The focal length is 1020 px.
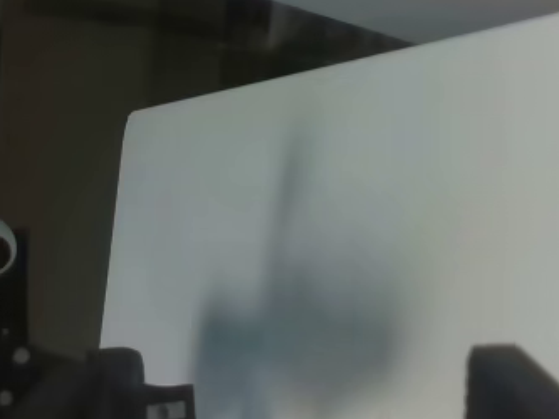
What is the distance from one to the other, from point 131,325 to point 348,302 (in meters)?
0.374

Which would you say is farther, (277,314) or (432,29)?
(432,29)

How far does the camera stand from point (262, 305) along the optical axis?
513 mm

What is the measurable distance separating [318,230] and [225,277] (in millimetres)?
126

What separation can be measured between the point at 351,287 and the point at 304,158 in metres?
0.083

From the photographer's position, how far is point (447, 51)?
370 mm

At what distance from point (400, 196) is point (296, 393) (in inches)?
4.75

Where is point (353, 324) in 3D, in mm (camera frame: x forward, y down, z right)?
(418, 46, 30)

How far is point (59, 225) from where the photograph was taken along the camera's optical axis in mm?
1550

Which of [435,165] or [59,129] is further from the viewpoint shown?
[59,129]

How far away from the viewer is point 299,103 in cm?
49.4

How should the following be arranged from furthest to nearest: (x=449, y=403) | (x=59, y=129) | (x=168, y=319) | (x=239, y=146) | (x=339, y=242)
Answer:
(x=59, y=129), (x=168, y=319), (x=239, y=146), (x=339, y=242), (x=449, y=403)

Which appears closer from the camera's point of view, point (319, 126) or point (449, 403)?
point (449, 403)

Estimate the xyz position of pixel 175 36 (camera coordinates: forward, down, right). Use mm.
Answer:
(1589, -273, -164)

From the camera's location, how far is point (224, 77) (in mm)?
1545

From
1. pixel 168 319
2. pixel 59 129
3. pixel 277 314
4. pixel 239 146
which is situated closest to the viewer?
pixel 277 314

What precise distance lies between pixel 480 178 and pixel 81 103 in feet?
4.213

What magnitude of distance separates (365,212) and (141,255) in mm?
372

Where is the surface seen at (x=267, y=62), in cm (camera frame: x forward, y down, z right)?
(139.5, -20.2, -1.6)

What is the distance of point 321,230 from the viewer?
17.89 inches

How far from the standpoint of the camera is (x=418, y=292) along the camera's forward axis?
371 mm

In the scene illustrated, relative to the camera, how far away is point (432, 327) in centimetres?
36.0

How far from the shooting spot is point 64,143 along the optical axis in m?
1.554
